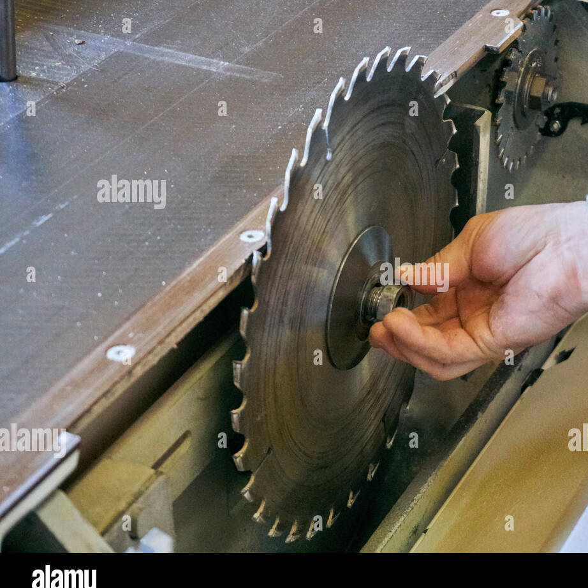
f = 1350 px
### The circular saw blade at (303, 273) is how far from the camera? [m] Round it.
0.78 meters

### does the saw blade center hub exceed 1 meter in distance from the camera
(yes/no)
No

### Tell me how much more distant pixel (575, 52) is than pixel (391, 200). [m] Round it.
0.23 meters

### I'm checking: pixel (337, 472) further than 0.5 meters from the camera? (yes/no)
Yes

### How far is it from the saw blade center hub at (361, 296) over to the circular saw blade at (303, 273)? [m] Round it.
0.09 meters

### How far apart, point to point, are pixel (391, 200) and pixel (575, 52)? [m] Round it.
0.31 meters

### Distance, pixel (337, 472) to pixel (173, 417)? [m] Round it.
0.18 meters

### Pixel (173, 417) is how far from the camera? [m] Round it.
0.74 meters

